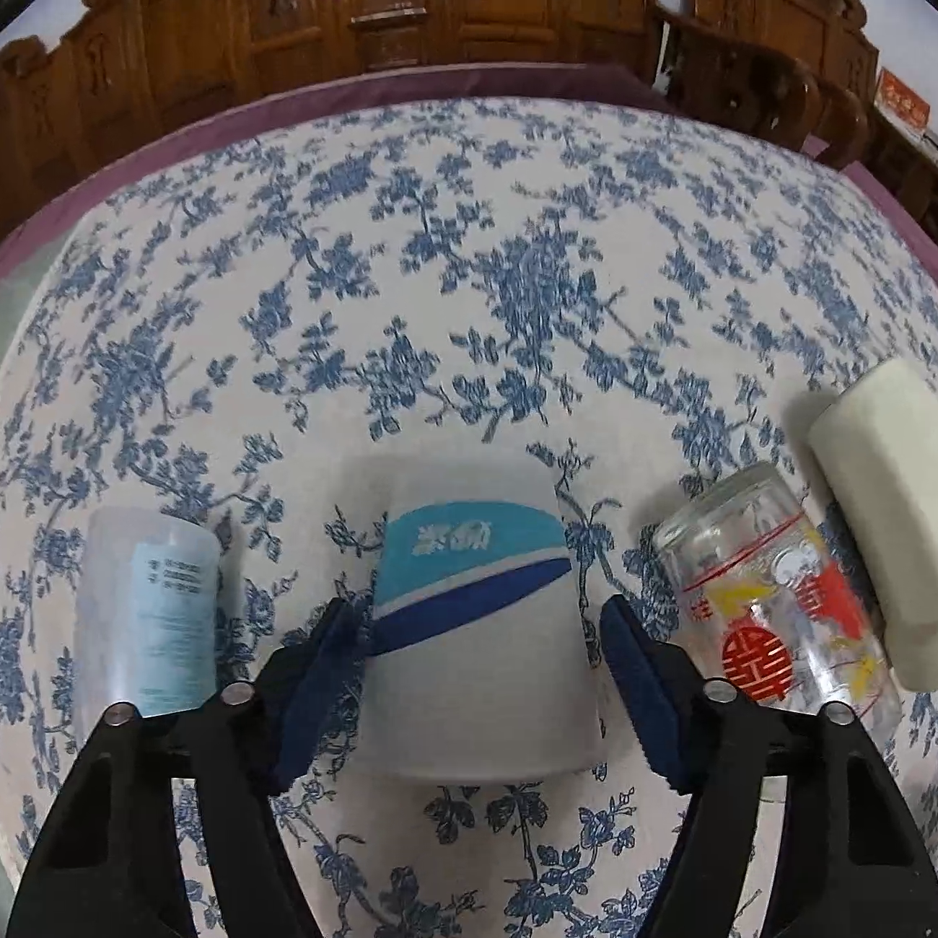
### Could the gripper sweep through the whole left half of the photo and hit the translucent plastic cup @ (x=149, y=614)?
yes

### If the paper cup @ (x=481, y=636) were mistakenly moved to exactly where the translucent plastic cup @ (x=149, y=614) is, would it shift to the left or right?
left

